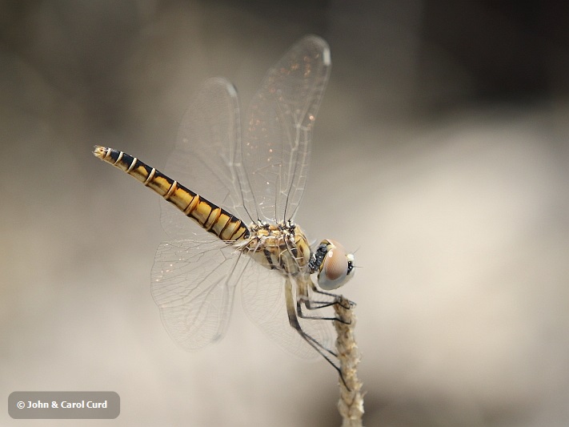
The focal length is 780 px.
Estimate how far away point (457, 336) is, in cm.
12.1
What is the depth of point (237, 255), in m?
0.089
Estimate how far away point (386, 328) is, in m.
0.126
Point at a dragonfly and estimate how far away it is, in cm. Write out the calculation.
Location: (245, 213)
Edge pixels: (216, 340), (300, 40)
Apparent span = √((300 − 216)² + (340 − 40)²) = 312 px
Physical span ≈ 3.7 cm
Depth = focal length × physical span / apparent span = 780 × 3.7 / 312 = 9.2 cm
